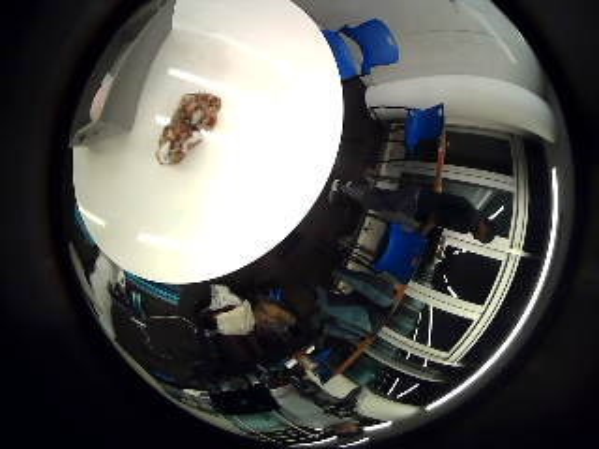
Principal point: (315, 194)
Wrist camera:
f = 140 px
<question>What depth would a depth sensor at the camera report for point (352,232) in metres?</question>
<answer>2.23</answer>
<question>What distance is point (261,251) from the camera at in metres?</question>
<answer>0.41</answer>
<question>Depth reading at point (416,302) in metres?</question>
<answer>1.56</answer>
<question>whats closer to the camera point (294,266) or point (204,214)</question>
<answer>point (204,214)</answer>
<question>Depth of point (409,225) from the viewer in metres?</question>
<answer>1.87</answer>
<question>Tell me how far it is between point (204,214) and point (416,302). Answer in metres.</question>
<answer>2.88</answer>
